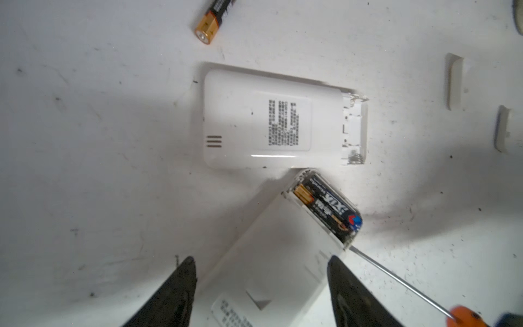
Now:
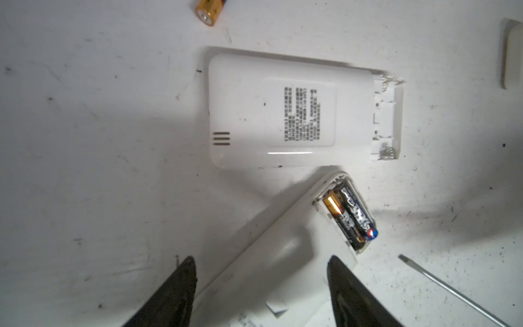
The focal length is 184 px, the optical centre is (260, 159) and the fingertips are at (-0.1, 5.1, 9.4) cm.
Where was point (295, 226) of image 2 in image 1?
[276, 219]
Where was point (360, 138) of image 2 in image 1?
[332, 145]
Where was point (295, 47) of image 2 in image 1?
[278, 66]
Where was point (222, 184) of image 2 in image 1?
[212, 182]
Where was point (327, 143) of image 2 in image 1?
[304, 148]
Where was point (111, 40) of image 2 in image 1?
[118, 51]
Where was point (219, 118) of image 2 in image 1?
[212, 124]
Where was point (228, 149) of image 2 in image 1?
[220, 151]
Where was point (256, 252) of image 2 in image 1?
[243, 246]
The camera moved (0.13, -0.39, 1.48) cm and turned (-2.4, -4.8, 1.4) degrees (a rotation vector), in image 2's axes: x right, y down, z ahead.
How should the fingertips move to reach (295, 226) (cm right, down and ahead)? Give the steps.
Same point in image 1: (276, 219)
Lens distortion: small
Corrected for the turn = (276, 219) rotated by (2.4, 4.8, -1.4) degrees = (293, 211)
Shift in y = 211 - 226 = -15 px
Pixels from centre = 211 - 159 = 52 px
Depth = (focal length * move down - pixels from centre * move ahead) / shift = (184 * (-0.39) - 52 * 1.48) / (-15) = (-71.76 - 76.96) / (-15) = -148.72 / (-15) = 9.9 cm
Right of the camera ~ 1.9 cm
Down from the camera ~ 3.4 cm
From the fingertips = (right, down, depth) - fingertips = (1.9, 3.4, 9.9) - (-0.1, 5.1, 9.4) = (2.0, -1.7, 0.5) cm
Between the fingers? maybe
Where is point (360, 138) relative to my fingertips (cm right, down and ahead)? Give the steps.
Same point in image 1: (332, 145)
Lens distortion: small
Corrected for the turn = (332, 145) rotated by (2.4, 4.8, -1.4) degrees = (350, 135)
Shift in x = 350 - 360 = -10 px
Pixels from centre = 350 - 260 = 90 px
Depth = (focal length * move right - pixels from centre * move ahead) / shift = (184 * 0.13 - 90 * 1.48) / (-10) = (23.92 - 133.2) / (-10) = -109.28 / (-10) = 10.9 cm
Right of the camera ~ 6.0 cm
Down from the camera ~ -1.1 cm
From the fingertips = (right, down, depth) - fingertips = (6.0, -1.1, 10.9) - (-0.1, 5.1, 9.4) = (6.1, -6.2, 1.5) cm
Between the fingers? no
